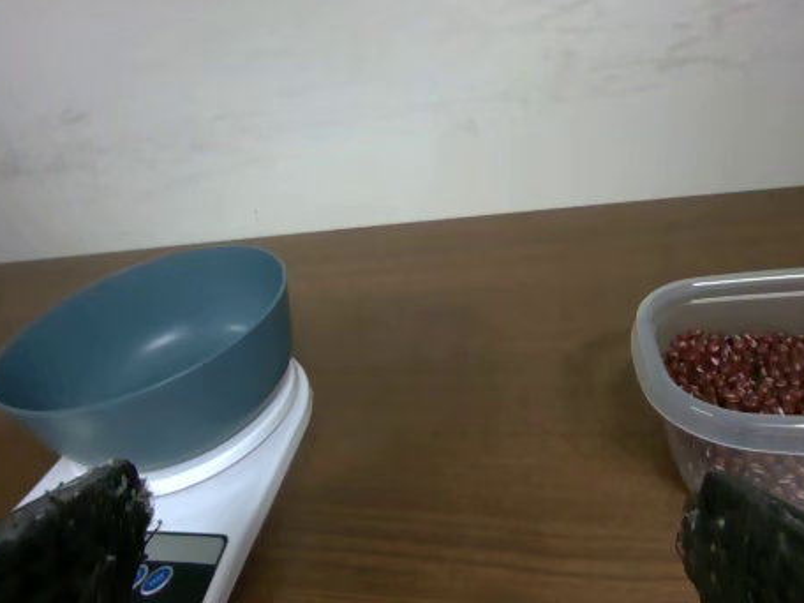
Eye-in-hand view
**Question:** Before grasping the white scale near [214, 491], should you move the gripper right?
**Answer:** No

**Question:** how far forward along the approach axis is the white scale near [214, 491] relative to the finger tips
**Answer:** Roughly 6.4 in

